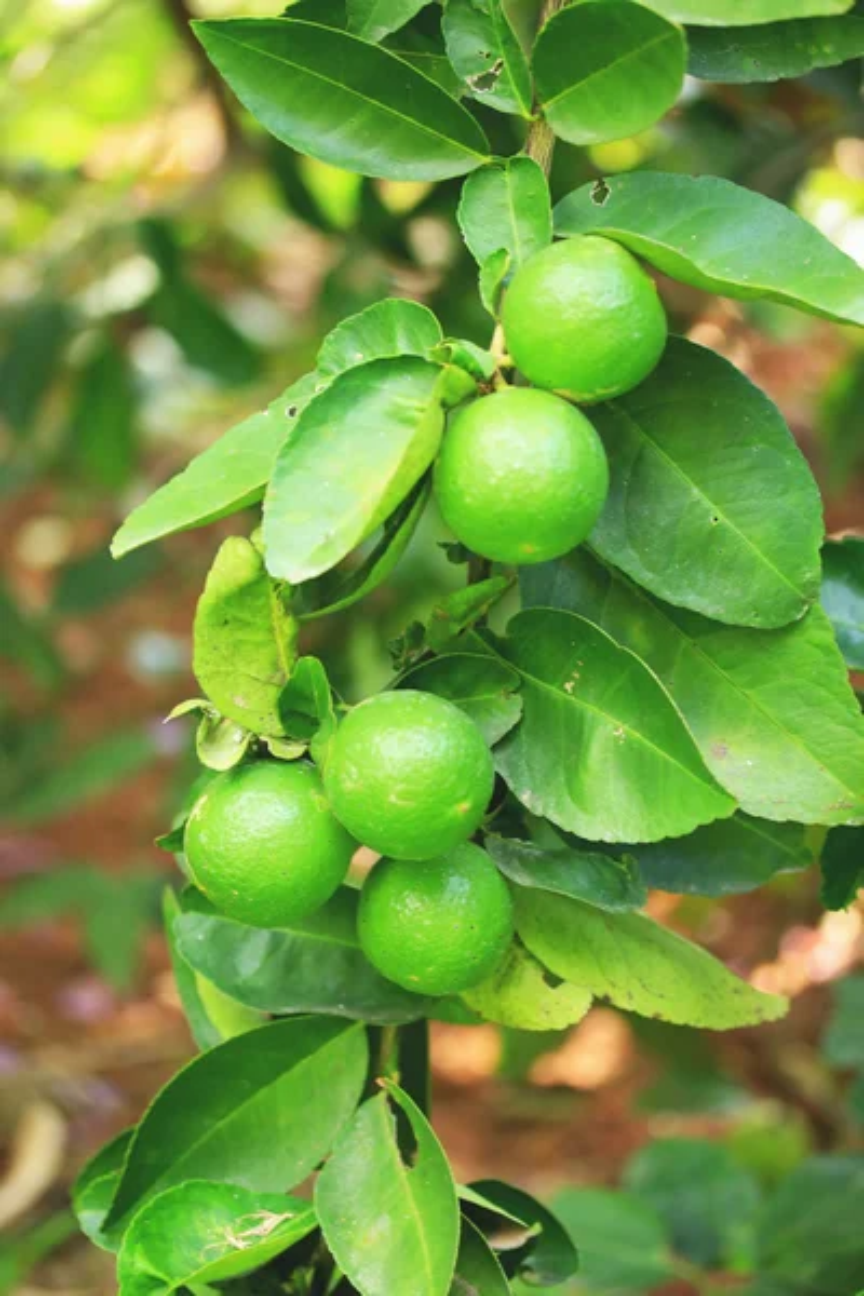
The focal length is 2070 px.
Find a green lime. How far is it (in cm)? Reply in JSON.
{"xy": [521, 476], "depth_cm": 46.8}
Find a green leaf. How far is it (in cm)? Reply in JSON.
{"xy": [344, 98], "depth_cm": 53.0}
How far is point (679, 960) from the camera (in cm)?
54.1
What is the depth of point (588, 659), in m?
0.509
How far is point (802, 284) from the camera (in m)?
0.476
